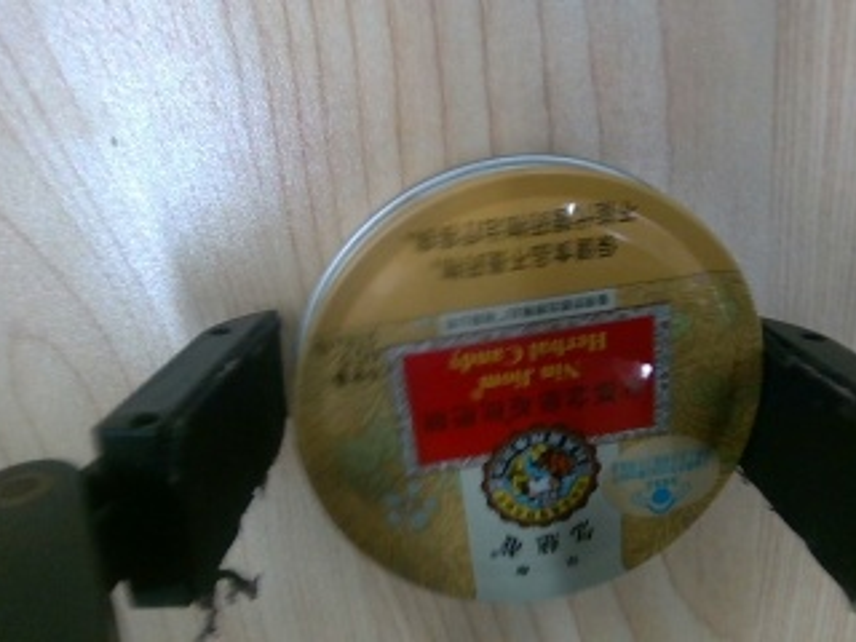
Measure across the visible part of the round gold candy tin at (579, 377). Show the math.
Real span ≈ 6.4 cm
Edges: (298, 377), (758, 377)
Apparent span = 758 - 298 = 460 px
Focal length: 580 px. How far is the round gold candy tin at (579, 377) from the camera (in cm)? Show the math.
Depth = focal length × real span / apparent span = 580 × 6.4 / 460 = 8.1 cm
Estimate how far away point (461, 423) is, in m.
0.09
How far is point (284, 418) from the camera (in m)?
0.09
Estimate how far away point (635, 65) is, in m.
0.09
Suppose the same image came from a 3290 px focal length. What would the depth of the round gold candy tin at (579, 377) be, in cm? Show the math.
Depth = focal length × real span / apparent span = 3290 × 6.4 / 460 = 45.8 cm
